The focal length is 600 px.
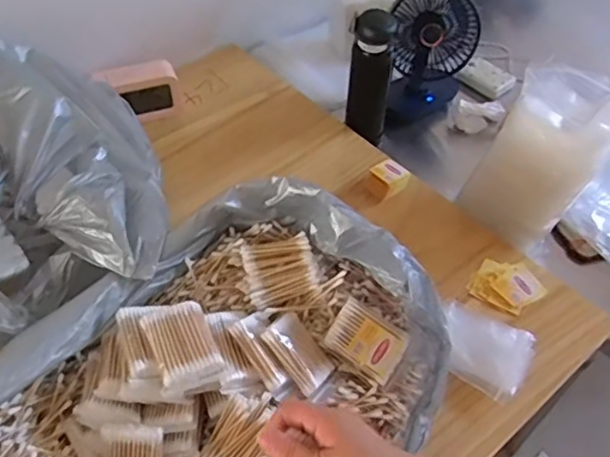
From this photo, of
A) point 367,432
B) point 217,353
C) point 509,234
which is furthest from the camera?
point 509,234

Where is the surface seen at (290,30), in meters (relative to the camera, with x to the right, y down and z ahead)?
(-0.027, -0.379, 1.152)

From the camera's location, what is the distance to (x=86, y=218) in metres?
0.597

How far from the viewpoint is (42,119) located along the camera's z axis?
2.185 feet

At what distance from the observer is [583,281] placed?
0.839m

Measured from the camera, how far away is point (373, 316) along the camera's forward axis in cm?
60.8

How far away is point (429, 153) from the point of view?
1.166 metres

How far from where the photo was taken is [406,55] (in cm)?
101.2

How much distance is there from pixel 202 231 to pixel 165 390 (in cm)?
17.3

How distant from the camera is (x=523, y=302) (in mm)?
738

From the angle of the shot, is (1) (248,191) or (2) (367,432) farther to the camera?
(1) (248,191)

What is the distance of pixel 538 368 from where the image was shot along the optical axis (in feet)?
2.217

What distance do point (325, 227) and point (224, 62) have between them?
1.756 ft

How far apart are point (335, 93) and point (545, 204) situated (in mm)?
443

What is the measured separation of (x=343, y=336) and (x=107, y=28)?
2.268 ft

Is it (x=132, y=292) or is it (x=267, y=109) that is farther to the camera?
(x=267, y=109)

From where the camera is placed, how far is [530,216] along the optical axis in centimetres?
81.5

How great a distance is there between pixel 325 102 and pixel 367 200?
315mm

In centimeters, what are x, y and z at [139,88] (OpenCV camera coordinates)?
(-25.3, -21.3, 91.1)

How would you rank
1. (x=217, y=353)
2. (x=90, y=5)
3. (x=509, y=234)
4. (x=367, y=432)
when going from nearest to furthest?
(x=367, y=432) → (x=217, y=353) → (x=509, y=234) → (x=90, y=5)

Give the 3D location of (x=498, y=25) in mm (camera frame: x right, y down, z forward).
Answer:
(461, -485, 1448)

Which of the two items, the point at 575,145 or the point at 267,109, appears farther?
the point at 267,109

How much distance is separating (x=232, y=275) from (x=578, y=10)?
1.168 meters
